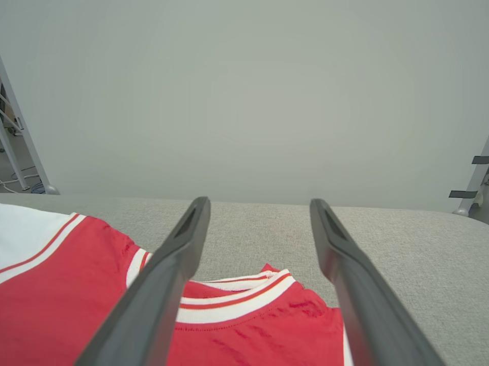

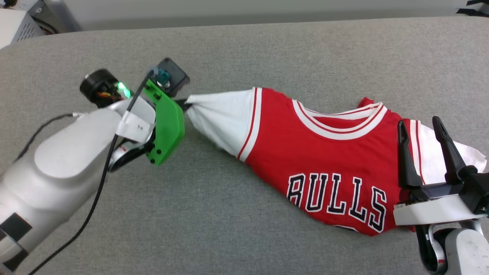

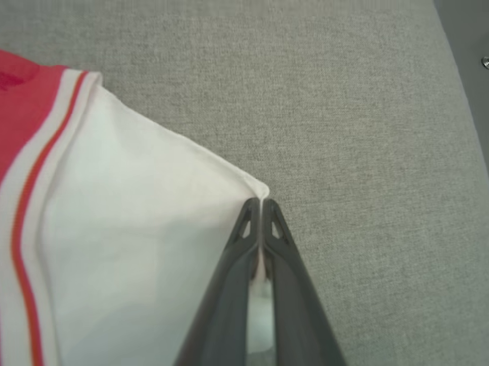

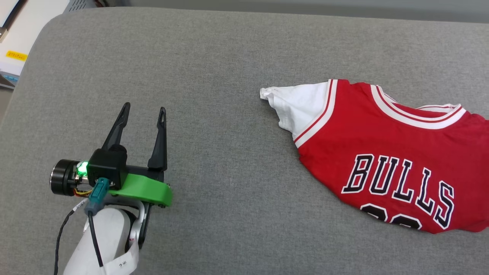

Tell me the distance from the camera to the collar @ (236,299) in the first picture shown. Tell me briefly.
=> About 20.9 cm.
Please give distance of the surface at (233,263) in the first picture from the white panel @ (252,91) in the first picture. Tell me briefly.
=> Close to 39.7 cm.
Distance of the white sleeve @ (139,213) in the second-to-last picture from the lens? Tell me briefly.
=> It's roughly 10.6 cm from the lens.
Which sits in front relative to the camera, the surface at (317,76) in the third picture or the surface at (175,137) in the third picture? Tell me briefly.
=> The surface at (175,137) in the third picture is nearer.
